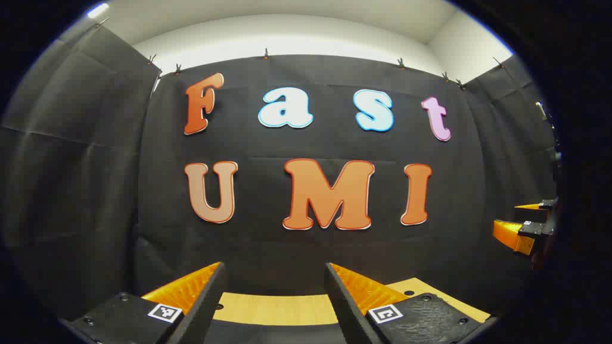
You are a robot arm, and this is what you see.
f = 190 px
Operator: So how far away from us is the surface at x=192, y=92 in this picture? A rough figure will do.
Robot: 725 mm.
Operator: So how far away from us is the surface at x=251, y=144 in this picture? A rough figure will do.
Robot: 712 mm.
Operator: So how far away from us is the surface at x=269, y=195 in this picture? A rough figure will do.
Robot: 710 mm.
